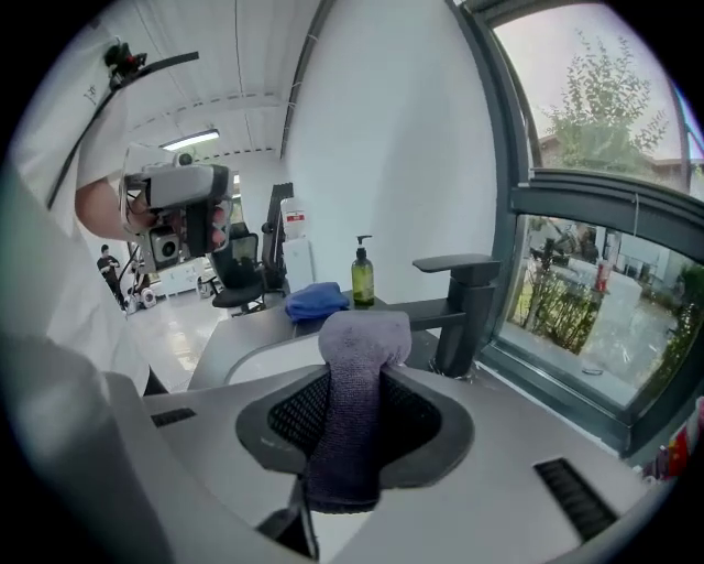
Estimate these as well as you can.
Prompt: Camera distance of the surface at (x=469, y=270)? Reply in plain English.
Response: The surface at (x=469, y=270) sits about 0.5ft away.

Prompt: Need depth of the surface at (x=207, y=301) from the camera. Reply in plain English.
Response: Around 8.0ft.

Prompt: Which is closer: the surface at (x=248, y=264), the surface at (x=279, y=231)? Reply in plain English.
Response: The surface at (x=248, y=264) is nearer.

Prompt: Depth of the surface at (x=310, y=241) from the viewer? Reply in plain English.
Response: Roughly 5.6ft from the viewpoint.

